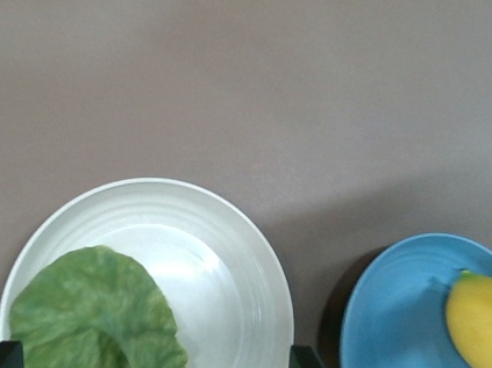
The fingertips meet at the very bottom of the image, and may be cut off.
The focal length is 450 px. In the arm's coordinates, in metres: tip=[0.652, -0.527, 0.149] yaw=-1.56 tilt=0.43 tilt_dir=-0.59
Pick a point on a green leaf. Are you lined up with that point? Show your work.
Green leaf: at (92, 319)
Spot straight below the gripper: (118, 346)
Offset right in the picture: about -0.017 m
Offset up in the picture: about 0.017 m
Picture right, in the arm's axes = (cos(yaw), sin(yaw)) = (cos(-1.56), sin(-1.56)) = (0.011, -1.000)
Picture up, in the arm's axes = (-sin(yaw), cos(yaw)) = (1.000, 0.011)
Move = offset right * picture right + offset up * picture up = -0.017 * (0.011, -1.000) + 0.017 * (1.000, 0.011) = (0.017, 0.017) m
New position = tip + move = (0.652, -0.527) + (0.017, 0.017) = (0.669, -0.510) m
Distance to move = sqrt(0.017^2 + 0.017^2) = 0.024 m
Lined up (within 0.02 m)? 0.024 >= 0.02, so no
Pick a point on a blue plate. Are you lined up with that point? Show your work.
Blue plate: at (403, 365)
Spot straight below the gripper: (118, 346)
Offset right in the picture: about 0.223 m
Offset up in the picture: about -0.021 m
Picture right, in the arm's axes = (cos(yaw), sin(yaw)) = (cos(-1.56), sin(-1.56)) = (0.011, -1.000)
Picture up, in the arm's axes = (-sin(yaw), cos(yaw)) = (1.000, 0.011)
Move = offset right * picture right + offset up * picture up = 0.223 * (0.011, -1.000) + (-0.021) * (1.000, 0.011) = (-0.019, -0.223) m
New position = tip + move = (0.652, -0.527) + (-0.019, -0.223) = (0.633, -0.750) m
Distance to move = sqrt((-0.019)^2 + (-0.223)^2) = 0.224 m
Lined up (within 0.02 m)? 0.224 >= 0.02, so no
